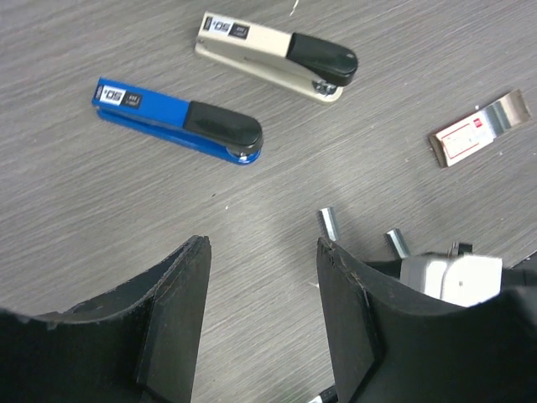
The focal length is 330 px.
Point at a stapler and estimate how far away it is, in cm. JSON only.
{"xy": [306, 65], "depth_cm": 28.7}
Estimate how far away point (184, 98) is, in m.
0.32
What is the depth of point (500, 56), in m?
0.39
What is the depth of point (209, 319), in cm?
31.8
